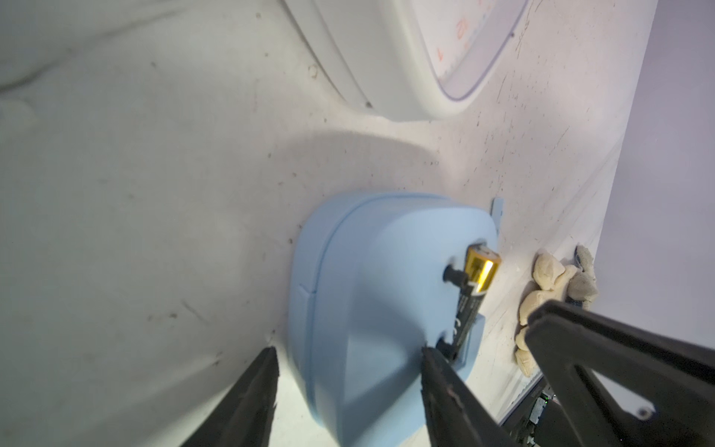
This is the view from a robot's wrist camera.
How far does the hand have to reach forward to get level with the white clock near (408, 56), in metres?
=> 0.014
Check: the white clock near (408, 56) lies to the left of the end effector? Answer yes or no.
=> no
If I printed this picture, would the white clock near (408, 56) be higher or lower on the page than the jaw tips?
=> higher
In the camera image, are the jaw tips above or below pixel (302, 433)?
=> above
